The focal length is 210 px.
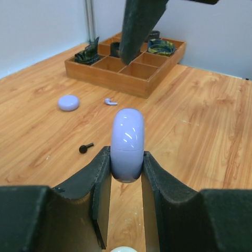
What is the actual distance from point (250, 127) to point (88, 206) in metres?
0.47

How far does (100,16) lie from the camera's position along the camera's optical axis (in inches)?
33.54

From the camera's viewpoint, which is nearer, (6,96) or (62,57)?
(6,96)

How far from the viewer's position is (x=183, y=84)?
1.908ft

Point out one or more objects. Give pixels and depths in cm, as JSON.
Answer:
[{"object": "lavender puck-like charging case", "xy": [127, 143], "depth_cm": 11.6}, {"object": "lavender earbud", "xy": [109, 102], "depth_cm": 49.7}, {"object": "black earbud", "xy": [86, 148], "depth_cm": 37.6}]

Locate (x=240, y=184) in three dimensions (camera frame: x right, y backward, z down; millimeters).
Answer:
(184, -325, 94)

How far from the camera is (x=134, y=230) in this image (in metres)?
0.27

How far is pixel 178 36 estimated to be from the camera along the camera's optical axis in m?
0.74

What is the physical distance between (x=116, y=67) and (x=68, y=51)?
27.6 cm

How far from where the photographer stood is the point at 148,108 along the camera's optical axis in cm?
48.8

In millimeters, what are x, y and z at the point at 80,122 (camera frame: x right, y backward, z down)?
(-98, -446, -7)

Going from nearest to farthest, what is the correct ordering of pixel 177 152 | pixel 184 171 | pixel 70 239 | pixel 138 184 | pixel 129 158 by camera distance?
pixel 70 239
pixel 129 158
pixel 138 184
pixel 184 171
pixel 177 152

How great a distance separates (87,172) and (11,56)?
2.256 ft

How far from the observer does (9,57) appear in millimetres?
639

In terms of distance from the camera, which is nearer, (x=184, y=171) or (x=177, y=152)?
(x=184, y=171)

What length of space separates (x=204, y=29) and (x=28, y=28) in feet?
1.90

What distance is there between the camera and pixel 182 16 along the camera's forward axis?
27.30 inches

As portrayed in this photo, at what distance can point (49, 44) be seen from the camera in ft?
2.46
